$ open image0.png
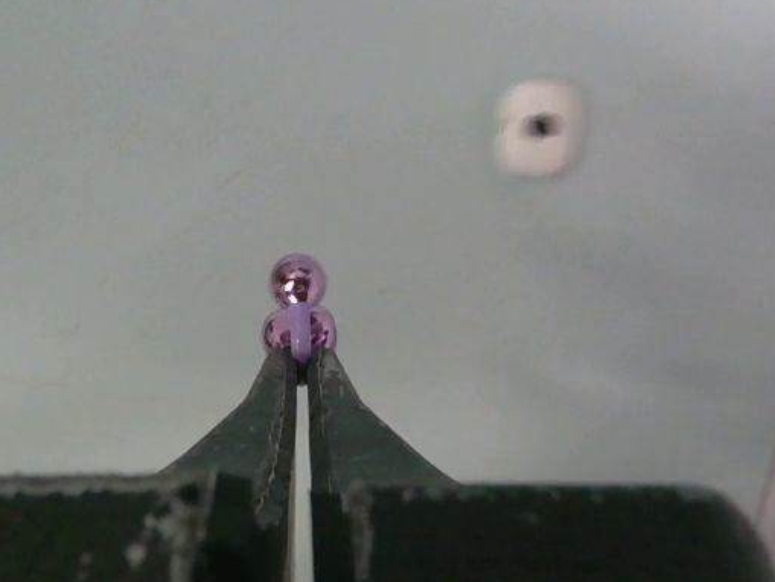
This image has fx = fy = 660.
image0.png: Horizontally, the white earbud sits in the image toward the right.
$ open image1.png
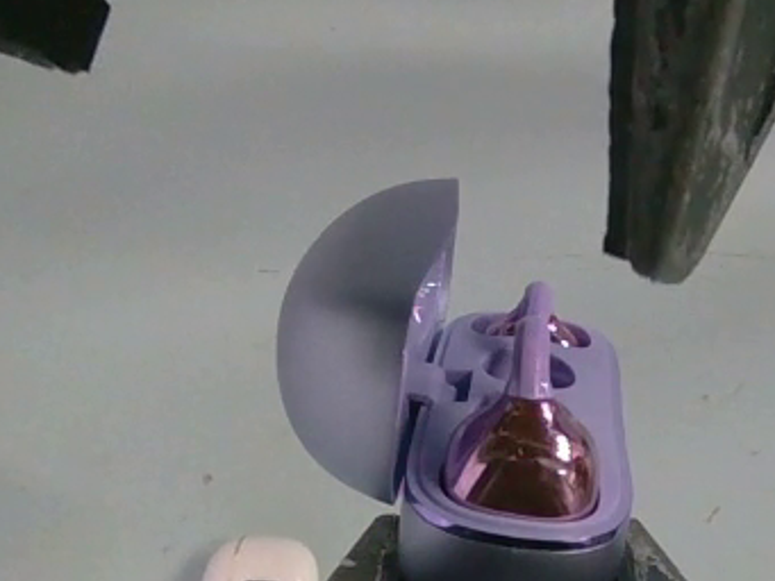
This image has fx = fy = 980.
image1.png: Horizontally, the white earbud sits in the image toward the left.
